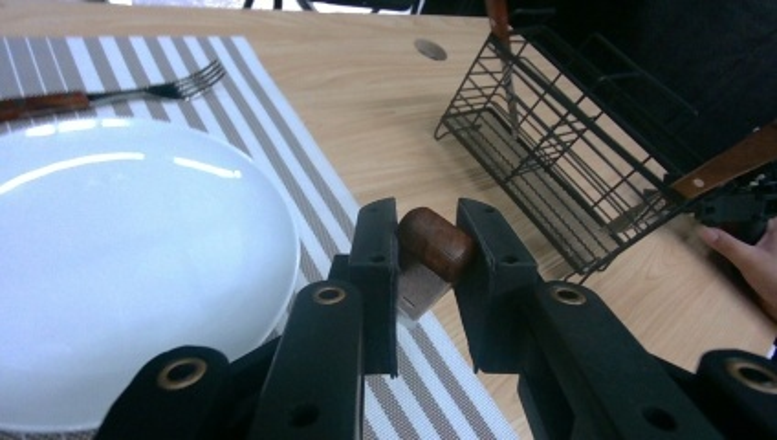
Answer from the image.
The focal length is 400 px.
Going by the picture, should the plate near (149, 239) be shifted left or right to make it less off-centre? Answer: Right
Should the operator aim the camera further right or left to frame the plate near (149, 239) in the middle? Answer: Left
